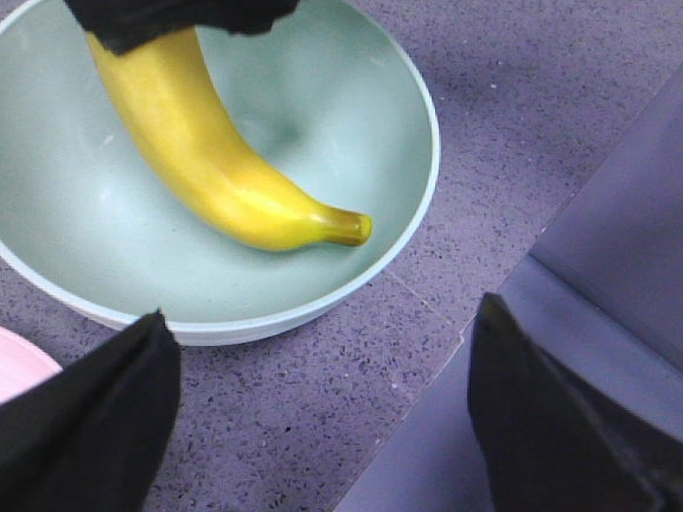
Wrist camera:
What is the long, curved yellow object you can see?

A banana

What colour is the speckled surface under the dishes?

Greyish purple

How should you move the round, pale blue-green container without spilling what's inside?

Grip it firmly by the rim and keep it level as you lift and move it slowly.

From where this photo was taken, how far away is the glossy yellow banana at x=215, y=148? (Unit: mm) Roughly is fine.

~261 mm

